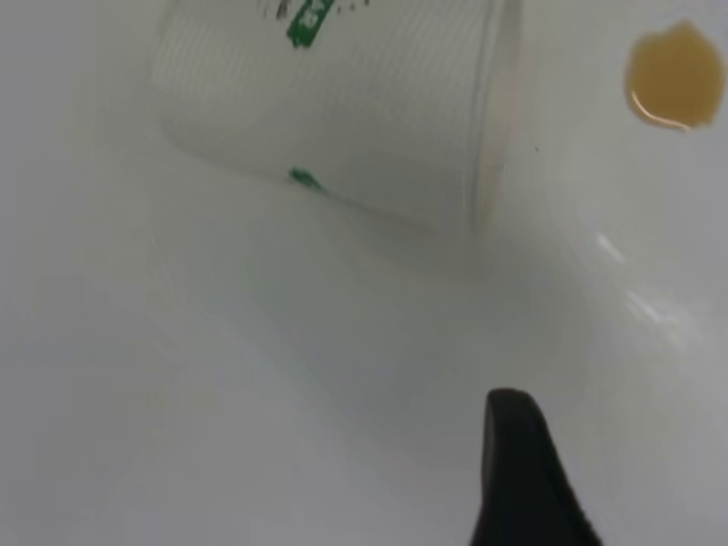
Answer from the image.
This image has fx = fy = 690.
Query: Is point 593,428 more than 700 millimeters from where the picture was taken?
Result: no
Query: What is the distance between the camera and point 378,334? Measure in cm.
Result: Its depth is about 31.2 centimeters.
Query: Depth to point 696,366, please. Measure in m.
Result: Around 0.295 meters.
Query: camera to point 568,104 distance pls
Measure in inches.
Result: About 11.6 inches from the camera.
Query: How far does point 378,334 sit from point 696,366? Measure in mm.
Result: Best guess: 135 millimeters.
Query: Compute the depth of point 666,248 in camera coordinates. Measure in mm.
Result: Close to 293 millimeters.
